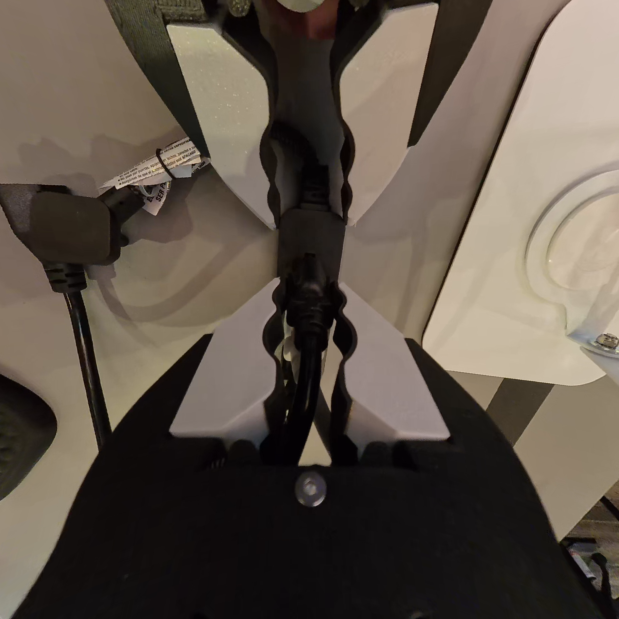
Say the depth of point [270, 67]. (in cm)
8
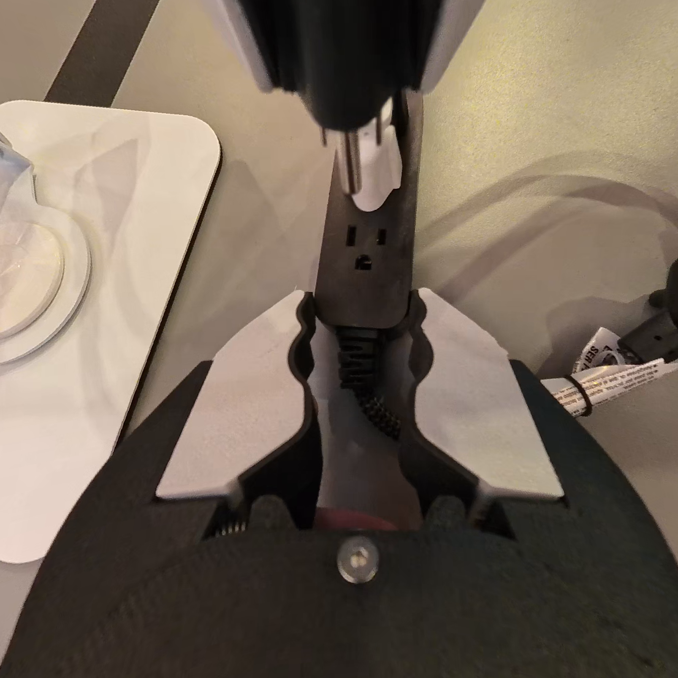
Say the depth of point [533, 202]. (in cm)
16
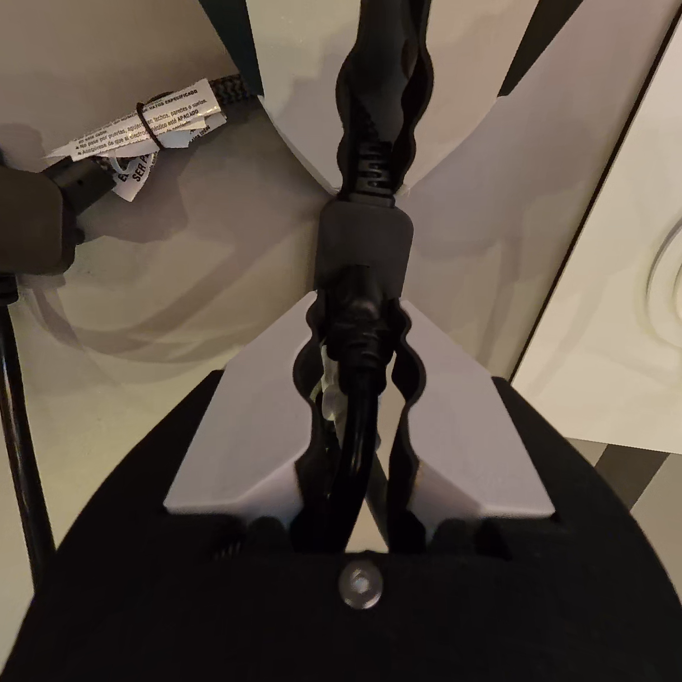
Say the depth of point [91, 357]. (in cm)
19
